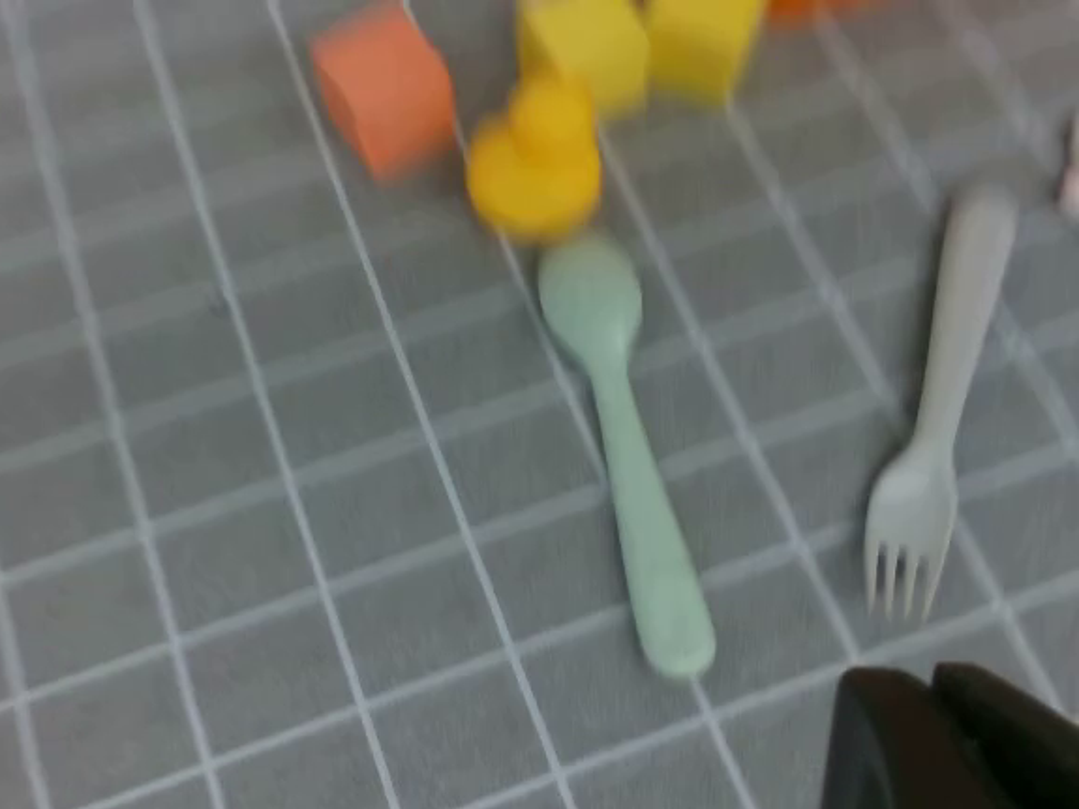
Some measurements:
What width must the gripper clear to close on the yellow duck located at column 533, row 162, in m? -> About 0.047 metres.
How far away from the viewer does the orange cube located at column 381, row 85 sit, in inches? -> It's 15.9 inches away.
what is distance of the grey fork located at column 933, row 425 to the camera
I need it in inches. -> 15.1 inches or so.
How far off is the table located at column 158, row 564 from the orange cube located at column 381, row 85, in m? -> It's about 0.185 metres.
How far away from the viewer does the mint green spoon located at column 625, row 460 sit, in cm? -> Depth: 38.4 centimetres.
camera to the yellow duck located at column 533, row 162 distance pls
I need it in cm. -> Its depth is about 40.4 centimetres.
